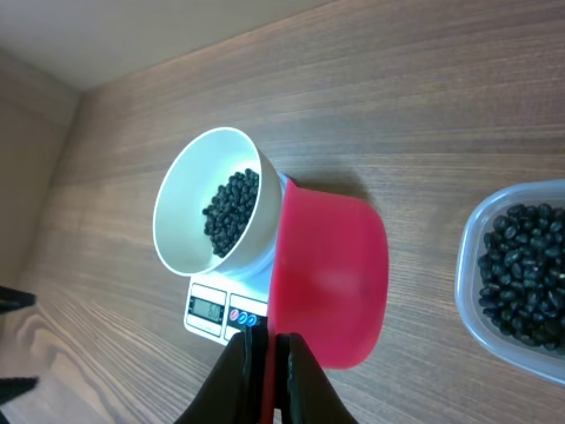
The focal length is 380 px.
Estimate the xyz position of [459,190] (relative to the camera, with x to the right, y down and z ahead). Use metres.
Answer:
(0.162, -0.020, 0.354)

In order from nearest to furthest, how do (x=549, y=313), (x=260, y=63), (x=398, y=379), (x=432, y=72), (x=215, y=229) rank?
(x=549, y=313) → (x=398, y=379) → (x=432, y=72) → (x=215, y=229) → (x=260, y=63)

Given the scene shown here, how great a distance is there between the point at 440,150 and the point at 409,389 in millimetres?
222

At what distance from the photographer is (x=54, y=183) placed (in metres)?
0.976

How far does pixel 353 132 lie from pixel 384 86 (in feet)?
0.201

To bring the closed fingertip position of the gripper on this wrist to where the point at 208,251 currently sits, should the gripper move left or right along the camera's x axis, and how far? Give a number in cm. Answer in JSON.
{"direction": "left", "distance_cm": 8.7}

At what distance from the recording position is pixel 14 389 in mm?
327

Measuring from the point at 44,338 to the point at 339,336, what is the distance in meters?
0.852

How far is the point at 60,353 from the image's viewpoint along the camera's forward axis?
70.8 cm

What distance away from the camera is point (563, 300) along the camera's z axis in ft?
0.838

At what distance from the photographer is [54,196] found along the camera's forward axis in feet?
3.119

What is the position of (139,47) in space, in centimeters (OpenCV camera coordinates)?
(-29.1, -33.4, 76.1)

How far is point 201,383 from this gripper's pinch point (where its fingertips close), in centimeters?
43.2

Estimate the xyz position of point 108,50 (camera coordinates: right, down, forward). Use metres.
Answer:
(-0.373, -0.347, 0.800)

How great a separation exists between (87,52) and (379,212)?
771 mm

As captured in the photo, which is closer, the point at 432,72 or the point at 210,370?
the point at 432,72

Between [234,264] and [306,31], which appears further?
[306,31]

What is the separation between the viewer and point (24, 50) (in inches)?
34.72

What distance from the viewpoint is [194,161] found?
466mm

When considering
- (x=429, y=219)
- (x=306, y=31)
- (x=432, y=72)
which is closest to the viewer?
(x=429, y=219)

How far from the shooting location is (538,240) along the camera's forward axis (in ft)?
0.860

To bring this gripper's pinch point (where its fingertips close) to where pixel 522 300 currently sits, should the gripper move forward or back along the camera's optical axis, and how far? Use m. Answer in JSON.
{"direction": "forward", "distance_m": 0.167}

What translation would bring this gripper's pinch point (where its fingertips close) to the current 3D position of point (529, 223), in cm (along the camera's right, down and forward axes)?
(17.3, -2.7, 17.2)

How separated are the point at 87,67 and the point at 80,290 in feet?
1.765

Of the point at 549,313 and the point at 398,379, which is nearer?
the point at 549,313

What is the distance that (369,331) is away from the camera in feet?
0.421

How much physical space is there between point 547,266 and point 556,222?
3.1cm
